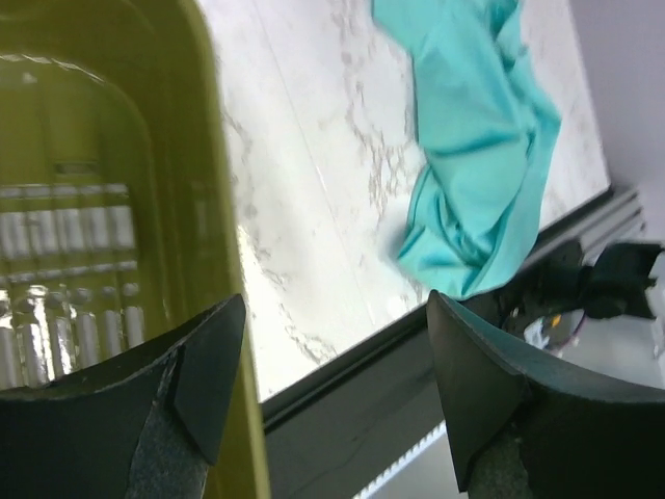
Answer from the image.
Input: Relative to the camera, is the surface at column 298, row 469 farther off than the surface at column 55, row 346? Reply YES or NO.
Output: YES.
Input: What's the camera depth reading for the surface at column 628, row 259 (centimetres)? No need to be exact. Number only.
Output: 46
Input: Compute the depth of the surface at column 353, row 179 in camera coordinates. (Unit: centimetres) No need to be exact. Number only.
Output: 43
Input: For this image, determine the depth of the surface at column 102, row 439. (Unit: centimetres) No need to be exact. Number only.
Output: 6
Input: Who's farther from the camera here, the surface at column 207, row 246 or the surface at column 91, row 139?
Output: surface at column 91, row 139
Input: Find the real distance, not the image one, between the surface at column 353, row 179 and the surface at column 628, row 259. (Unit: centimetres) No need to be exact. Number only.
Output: 33
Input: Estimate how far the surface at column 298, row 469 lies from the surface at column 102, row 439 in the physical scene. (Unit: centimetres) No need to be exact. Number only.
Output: 38
